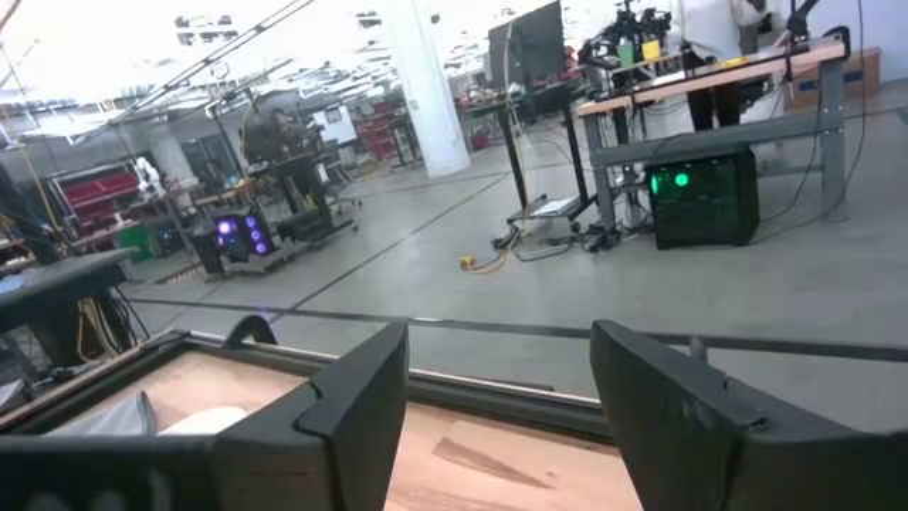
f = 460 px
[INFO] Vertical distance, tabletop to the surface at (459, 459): 0 cm
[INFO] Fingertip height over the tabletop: 20 cm
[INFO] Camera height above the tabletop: 25 cm
